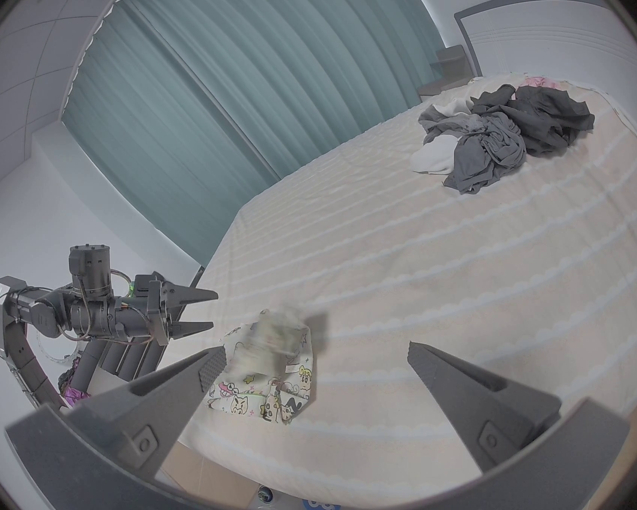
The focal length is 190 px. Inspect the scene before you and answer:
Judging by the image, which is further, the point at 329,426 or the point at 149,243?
the point at 149,243

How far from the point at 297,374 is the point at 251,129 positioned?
1.630 m

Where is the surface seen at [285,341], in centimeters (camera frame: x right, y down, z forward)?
(-6.0, 16.0, 33.6)

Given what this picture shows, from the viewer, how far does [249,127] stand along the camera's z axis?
1291 millimetres

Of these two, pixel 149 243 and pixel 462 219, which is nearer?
pixel 462 219

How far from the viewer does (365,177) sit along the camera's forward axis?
66.1cm

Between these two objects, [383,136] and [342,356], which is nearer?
[342,356]

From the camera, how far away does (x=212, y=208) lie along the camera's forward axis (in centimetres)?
181.4

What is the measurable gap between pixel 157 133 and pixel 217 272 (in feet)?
5.120

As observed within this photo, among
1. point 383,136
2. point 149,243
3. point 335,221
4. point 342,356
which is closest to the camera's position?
point 342,356

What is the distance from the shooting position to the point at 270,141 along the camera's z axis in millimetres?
1377

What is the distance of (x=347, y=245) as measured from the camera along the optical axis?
0.473 meters

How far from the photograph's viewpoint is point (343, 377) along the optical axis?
270 mm

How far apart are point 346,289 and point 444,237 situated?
21.5 centimetres

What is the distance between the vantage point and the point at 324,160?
1.095 meters

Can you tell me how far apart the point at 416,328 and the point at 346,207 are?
0.426 metres

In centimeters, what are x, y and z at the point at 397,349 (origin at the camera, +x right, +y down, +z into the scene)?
(11.5, 13.8, 25.6)

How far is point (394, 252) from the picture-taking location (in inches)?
14.87

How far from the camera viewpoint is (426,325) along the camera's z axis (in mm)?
254

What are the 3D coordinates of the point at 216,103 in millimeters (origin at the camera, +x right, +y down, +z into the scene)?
(-779, -1163, 1136)

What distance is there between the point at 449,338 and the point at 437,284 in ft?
0.294

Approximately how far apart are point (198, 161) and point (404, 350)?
6.458 ft

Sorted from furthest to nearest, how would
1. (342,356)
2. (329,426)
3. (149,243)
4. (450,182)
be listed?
(149,243) → (450,182) → (342,356) → (329,426)
